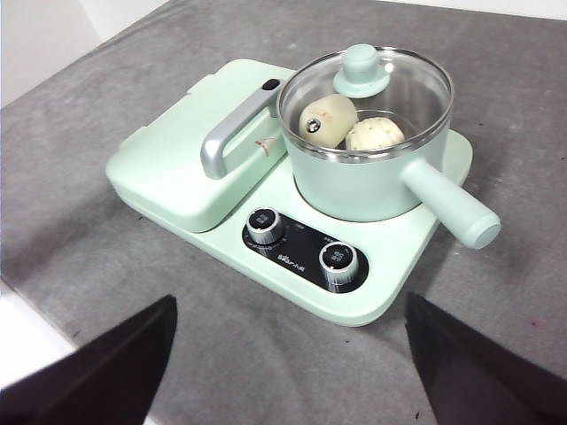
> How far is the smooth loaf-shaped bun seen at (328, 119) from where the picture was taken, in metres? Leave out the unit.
0.372
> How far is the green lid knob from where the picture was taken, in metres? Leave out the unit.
0.334
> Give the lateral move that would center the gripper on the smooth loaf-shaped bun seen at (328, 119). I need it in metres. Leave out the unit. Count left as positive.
-0.035
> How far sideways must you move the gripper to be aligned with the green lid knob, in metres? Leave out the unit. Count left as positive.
-0.058
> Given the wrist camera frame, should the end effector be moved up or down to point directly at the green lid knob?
up
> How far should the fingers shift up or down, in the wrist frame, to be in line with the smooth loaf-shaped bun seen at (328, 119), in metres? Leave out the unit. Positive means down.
-0.018
